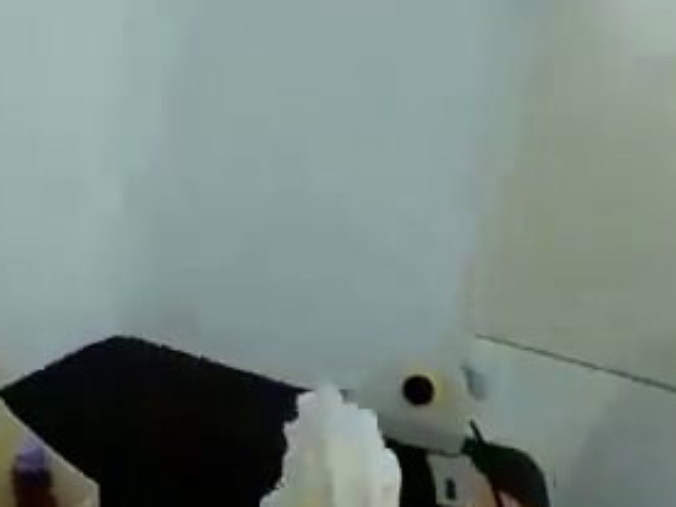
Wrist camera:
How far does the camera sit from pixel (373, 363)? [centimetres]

70.3 cm

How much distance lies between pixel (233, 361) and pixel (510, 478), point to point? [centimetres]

43.6 cm

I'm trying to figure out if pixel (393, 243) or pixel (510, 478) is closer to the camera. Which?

Pixel (510, 478)

